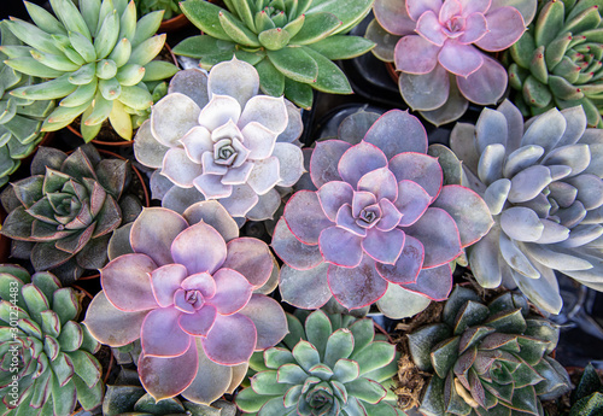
Query: how long is the spiky green succulent located at column 323, row 370
Measure in centimeters.
Result: 9.8 cm end to end.
Query: To grasp the purple succulent rosette located at column 375, row 221, what opening width is needed (centimeters)?
Result: I'd put it at 10.8 cm.
Query: How big is the small green succulent located at column 147, row 405 along its longest side (centimeters)?
Result: It measures roughly 7.6 cm.
Query: Distance, the spiky green succulent located at column 323, row 370 to the small green succulent located at column 147, row 405 (centimeters)?
Result: Best guess: 10.2 cm.
